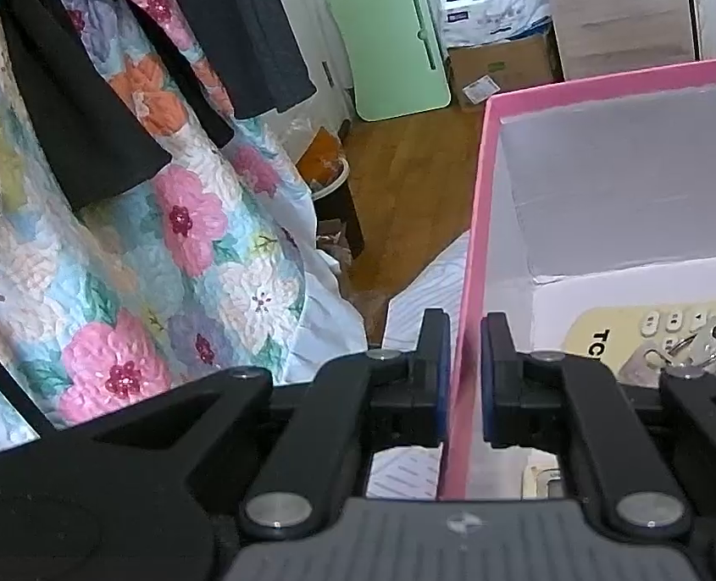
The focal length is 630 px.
Give a pixel on a pink box, and its distance along the optical axis in cm. Not visible? Then just say 'null'.
Answer:
x=690, y=76, 24 cm
Give me the range from the camera to the floral quilt seen at x=130, y=250. Reply in plain English. Not visible? Then just say 'null'.
Answer:
The floral quilt seen at x=130, y=250 appears at a camera distance of 87 cm.
From pixel x=374, y=156, how far is pixel x=277, y=14? Reply in plain English.
Answer:
Pixel x=277, y=14 lies at a distance from pixel x=374, y=156 of about 146 cm.
depth from camera for pixel x=214, y=265
Reply in plain English.
Answer:
The camera is separated from pixel x=214, y=265 by 102 cm.
